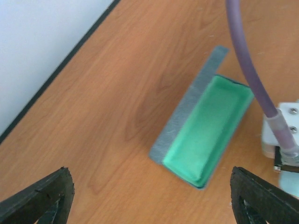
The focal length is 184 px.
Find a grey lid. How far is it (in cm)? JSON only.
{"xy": [187, 109], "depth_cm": 20.2}
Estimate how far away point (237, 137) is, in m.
0.259
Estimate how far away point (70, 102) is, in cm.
33.4
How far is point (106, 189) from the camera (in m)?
0.270
